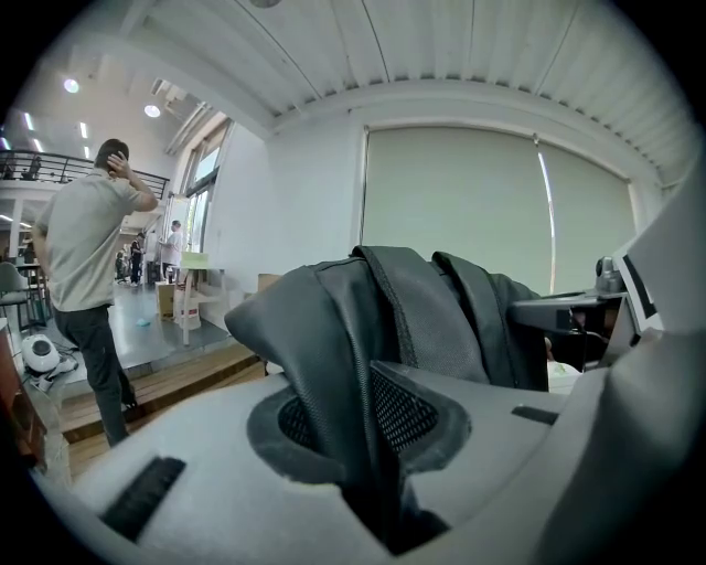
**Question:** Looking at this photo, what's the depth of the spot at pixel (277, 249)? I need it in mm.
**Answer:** The spot at pixel (277, 249) sits about 1545 mm away.

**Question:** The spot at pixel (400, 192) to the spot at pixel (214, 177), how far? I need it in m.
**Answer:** It comes to 3.632 m.

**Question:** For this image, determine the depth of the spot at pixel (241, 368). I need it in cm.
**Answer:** Roughly 128.0 cm from the viewpoint.

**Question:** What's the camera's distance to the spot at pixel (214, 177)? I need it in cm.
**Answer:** The spot at pixel (214, 177) sits about 242.6 cm away.

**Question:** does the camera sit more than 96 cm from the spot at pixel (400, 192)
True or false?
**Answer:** true

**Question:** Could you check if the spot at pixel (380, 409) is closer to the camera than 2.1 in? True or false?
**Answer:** false

